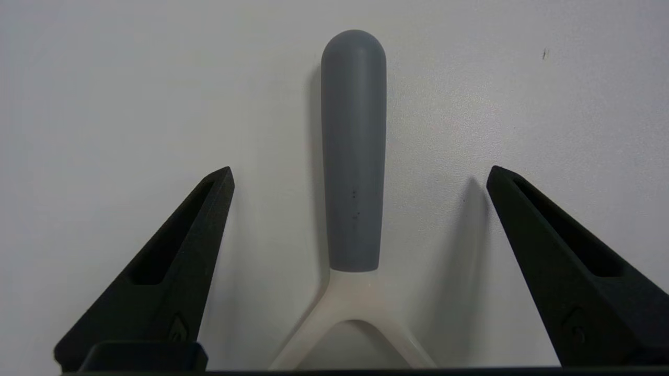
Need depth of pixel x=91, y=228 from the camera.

About 135 millimetres.

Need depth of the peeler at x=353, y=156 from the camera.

About 115 millimetres.

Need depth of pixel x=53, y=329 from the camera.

About 132 millimetres.

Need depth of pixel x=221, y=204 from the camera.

About 108 millimetres.

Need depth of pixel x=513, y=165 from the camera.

About 135 millimetres.

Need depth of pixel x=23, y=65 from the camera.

About 139 millimetres.

